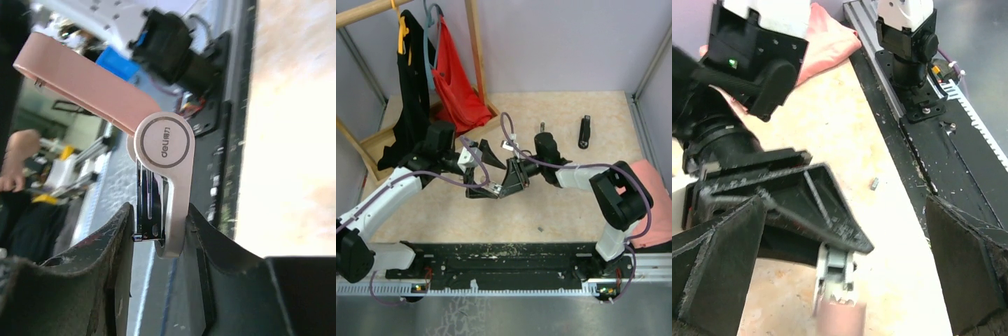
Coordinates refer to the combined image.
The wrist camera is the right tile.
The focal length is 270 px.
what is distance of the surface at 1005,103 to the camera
roughly 18.8 inches
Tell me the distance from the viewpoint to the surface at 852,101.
roughly 20.5 inches
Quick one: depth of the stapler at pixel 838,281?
roughly 7.3 inches
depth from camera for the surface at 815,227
roughly 7.7 inches
